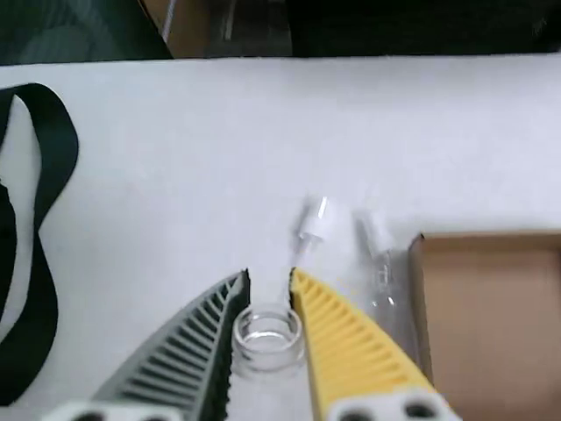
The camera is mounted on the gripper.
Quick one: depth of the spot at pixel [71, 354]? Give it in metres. 0.332 m
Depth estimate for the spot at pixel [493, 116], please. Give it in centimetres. 36.8 cm
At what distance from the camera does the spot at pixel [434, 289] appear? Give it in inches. 12.9 in
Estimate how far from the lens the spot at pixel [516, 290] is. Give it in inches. 12.9 in
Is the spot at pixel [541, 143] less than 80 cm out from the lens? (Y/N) Y
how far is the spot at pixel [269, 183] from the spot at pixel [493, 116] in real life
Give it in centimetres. 21.5 cm
